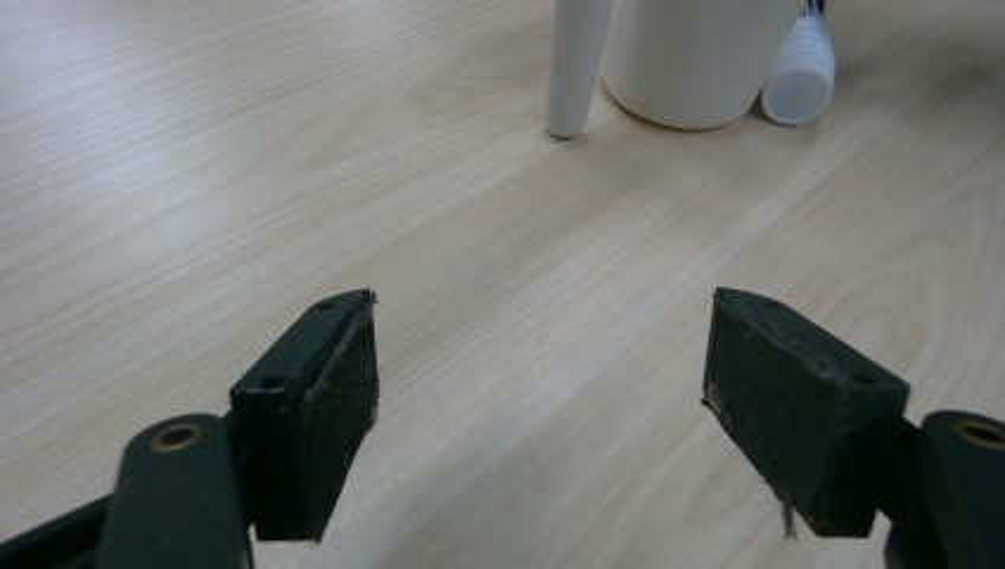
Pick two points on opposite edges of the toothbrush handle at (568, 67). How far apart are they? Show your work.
Actual span ≈ 1.7 cm
Edge pixels: (551, 66), (596, 70)
Apparent span = √((596 − 551)² + (70 − 66)²) = 45 px
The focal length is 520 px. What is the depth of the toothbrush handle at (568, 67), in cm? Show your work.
Depth = focal length × actual span ÷ apparent span = 520 × 1.7 ÷ 45 = 19.6 cm
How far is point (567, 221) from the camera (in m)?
0.189
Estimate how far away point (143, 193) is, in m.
0.186
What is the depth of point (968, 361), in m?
0.161
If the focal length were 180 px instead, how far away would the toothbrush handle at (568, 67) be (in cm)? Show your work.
Depth = focal length × actual span ÷ apparent span = 180 × 1.7 ÷ 45 = 6.8 cm
